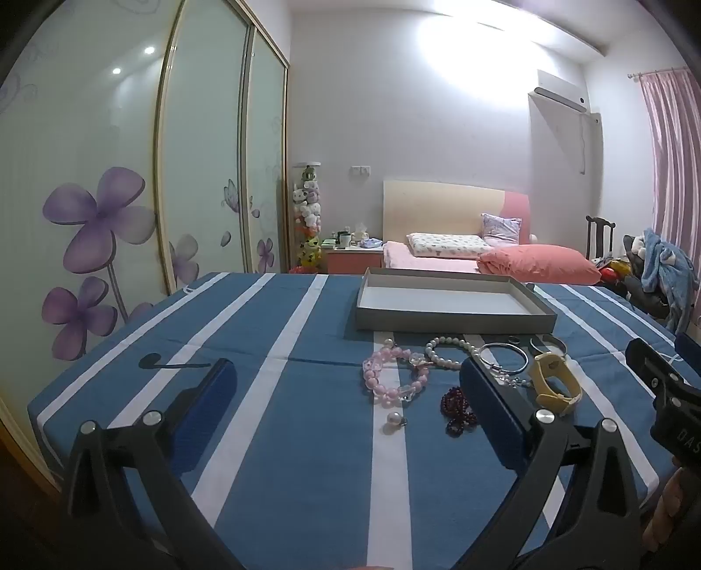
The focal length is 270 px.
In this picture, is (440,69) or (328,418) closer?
(328,418)

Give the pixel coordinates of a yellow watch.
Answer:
[554, 384]

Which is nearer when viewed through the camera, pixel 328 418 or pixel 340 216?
pixel 328 418

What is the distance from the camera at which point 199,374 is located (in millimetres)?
271

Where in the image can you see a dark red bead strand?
(458, 410)

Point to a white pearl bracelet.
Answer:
[447, 351]

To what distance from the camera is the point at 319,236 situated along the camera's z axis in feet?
7.857

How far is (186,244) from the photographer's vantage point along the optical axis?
102.7cm

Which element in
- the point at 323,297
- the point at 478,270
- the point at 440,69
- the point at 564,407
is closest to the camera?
the point at 564,407

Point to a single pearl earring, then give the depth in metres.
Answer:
(394, 420), 0.212 metres

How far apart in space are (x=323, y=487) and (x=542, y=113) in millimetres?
3300

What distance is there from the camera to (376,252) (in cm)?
210.8

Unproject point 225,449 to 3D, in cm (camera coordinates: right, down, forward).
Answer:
(-10.5, 13.8, 17.9)

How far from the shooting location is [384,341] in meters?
0.356

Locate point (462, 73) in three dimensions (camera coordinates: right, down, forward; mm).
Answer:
(1091, -2056, 1824)

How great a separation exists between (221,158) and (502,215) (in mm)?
2330

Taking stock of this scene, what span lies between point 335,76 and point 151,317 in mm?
2541

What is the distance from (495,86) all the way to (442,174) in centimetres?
119.9

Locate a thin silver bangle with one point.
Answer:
(504, 358)

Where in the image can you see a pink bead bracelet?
(394, 373)

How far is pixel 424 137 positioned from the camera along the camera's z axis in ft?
6.883

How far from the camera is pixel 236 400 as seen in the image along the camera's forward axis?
240mm

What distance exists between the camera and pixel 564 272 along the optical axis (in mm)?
1121
